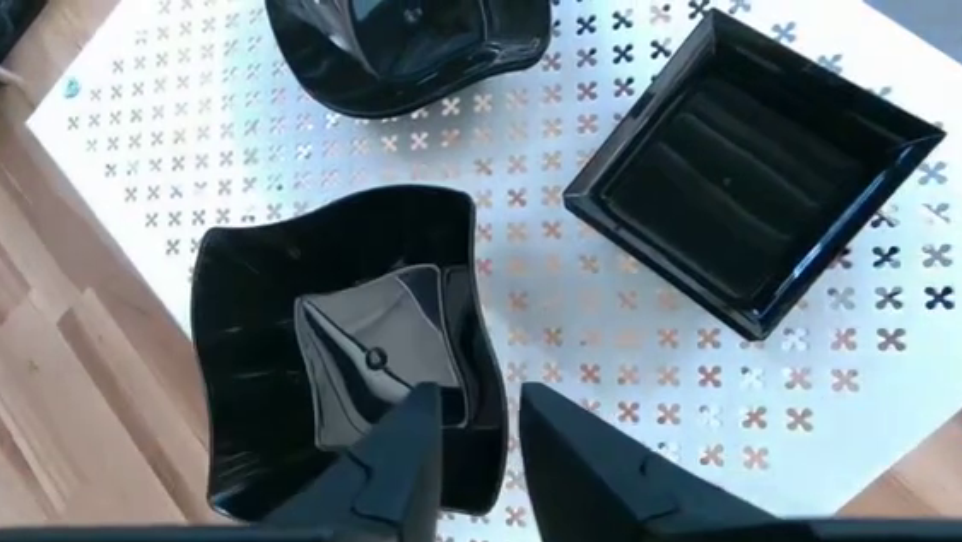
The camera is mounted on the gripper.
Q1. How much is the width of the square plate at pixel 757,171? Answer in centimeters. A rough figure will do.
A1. Just about 6 centimeters.

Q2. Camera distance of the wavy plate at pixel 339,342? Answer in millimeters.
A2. 179 millimeters or so.

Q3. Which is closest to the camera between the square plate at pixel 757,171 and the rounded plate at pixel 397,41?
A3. The square plate, I think.

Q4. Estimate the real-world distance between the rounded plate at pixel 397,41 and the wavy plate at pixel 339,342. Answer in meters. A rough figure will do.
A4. About 0.10 meters apart.

